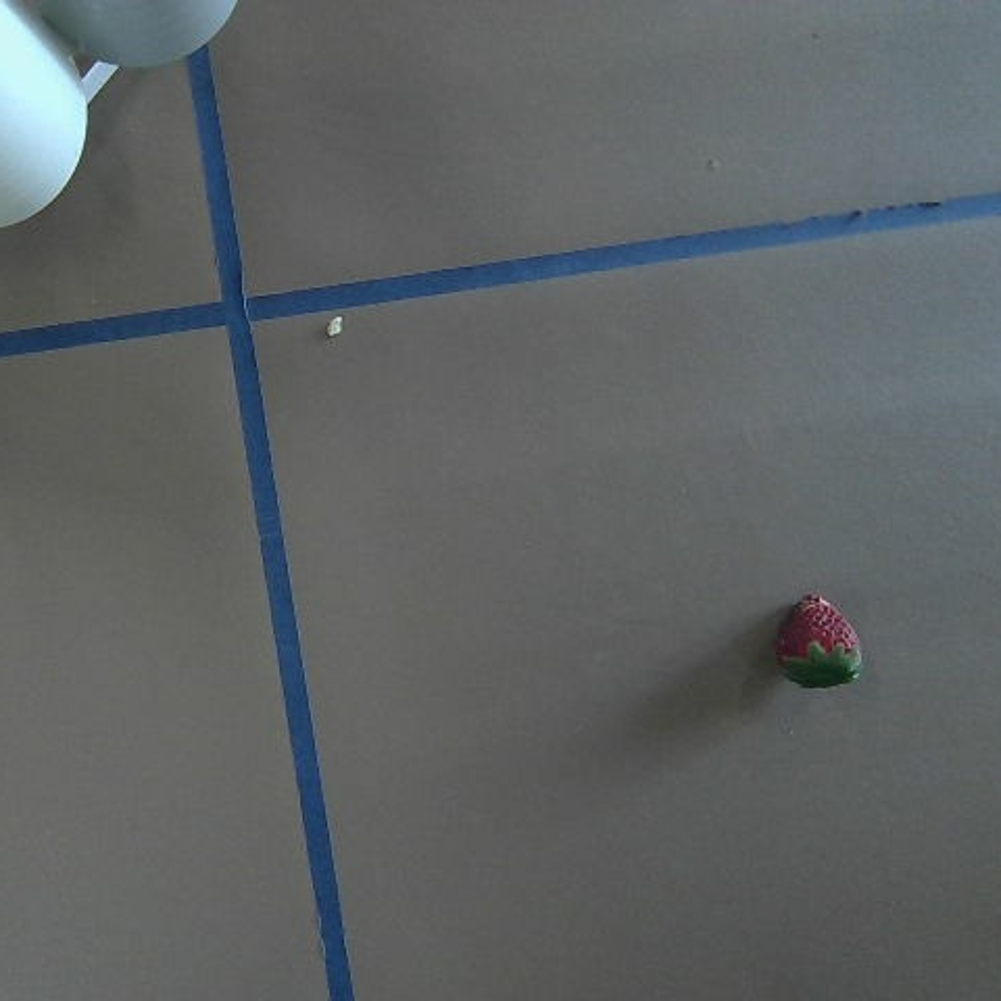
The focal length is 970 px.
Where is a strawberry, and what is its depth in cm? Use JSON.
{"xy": [820, 641], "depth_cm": 37.8}
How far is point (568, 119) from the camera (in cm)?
40.1
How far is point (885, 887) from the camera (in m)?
0.407
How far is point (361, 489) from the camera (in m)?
0.397
